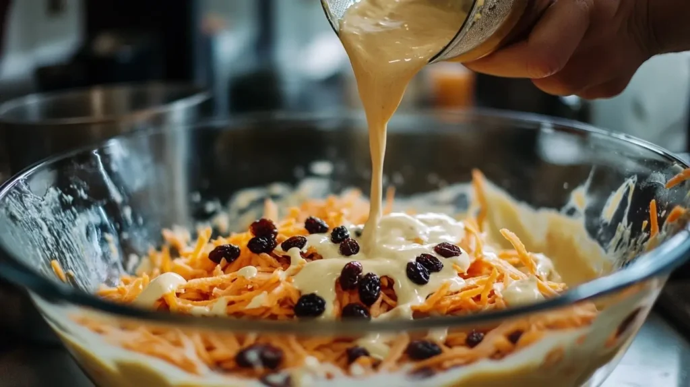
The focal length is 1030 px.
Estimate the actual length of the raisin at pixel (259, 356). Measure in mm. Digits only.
15
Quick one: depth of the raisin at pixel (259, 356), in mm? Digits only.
326
